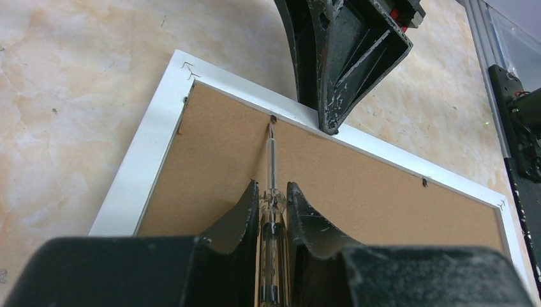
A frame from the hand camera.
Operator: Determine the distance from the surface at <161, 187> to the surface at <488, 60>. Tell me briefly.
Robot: roughly 0.560 metres
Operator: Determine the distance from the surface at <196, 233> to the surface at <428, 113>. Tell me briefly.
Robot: roughly 0.301 metres
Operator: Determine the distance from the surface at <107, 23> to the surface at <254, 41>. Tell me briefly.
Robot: roughly 0.114 metres
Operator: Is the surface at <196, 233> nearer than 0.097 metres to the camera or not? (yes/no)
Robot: no
